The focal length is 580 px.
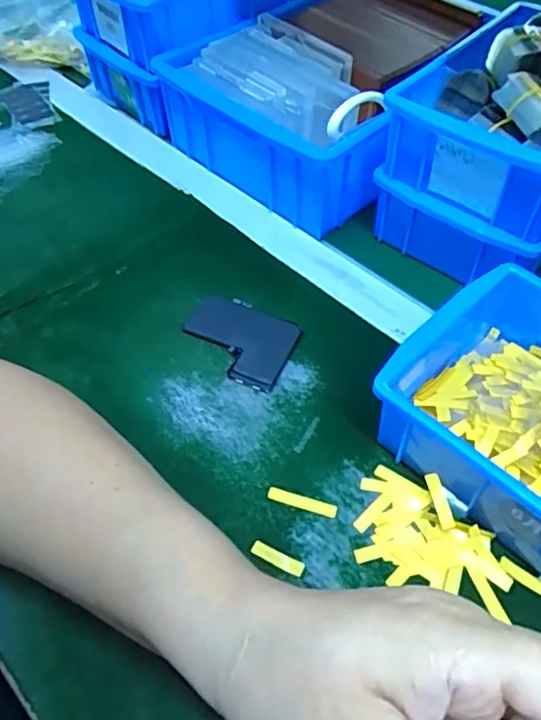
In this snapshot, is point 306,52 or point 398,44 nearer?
point 306,52

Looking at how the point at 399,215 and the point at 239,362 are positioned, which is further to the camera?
the point at 399,215

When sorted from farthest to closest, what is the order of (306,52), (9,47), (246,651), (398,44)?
(9,47), (398,44), (306,52), (246,651)

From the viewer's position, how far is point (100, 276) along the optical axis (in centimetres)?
44.7

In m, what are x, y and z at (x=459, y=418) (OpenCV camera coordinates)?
(0.111, 0.034, 0.340)

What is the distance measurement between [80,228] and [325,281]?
0.216m

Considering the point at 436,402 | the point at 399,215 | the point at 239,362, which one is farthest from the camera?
the point at 399,215

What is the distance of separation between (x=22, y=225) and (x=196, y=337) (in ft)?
0.696

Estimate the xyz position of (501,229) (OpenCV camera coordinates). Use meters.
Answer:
(0.153, -0.087, 0.384)

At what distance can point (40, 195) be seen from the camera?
0.522 meters

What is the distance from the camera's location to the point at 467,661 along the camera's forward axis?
0.149 meters

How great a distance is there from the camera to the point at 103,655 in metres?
0.285

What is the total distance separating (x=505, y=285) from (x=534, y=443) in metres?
0.101

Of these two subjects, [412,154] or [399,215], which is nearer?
[412,154]

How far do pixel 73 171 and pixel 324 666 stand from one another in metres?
0.504

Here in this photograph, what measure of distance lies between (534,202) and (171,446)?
270mm

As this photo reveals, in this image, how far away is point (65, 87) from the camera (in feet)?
2.068

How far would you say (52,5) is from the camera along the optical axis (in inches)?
24.60

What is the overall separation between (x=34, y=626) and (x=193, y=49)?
18.38 inches

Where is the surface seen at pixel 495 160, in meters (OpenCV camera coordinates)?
(0.137, -0.121, 0.352)

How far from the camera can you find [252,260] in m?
0.452

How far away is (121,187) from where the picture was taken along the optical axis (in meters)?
0.520

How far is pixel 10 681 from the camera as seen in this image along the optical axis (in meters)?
0.281
